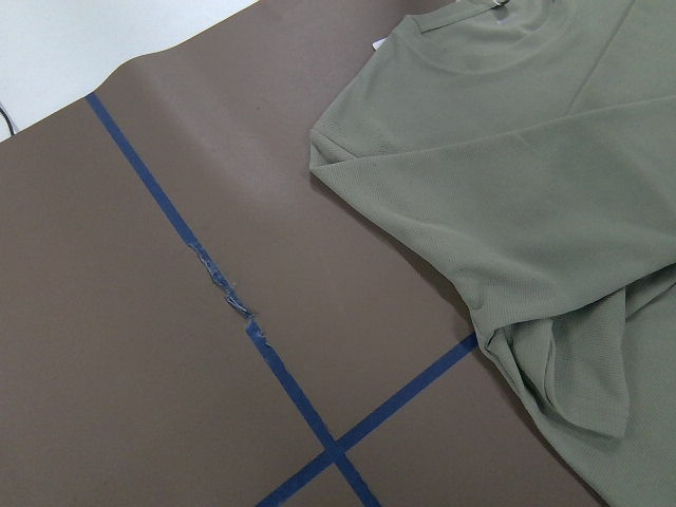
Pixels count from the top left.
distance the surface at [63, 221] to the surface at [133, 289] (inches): 3.7
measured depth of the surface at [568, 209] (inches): 16.2
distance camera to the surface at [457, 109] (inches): 18.0
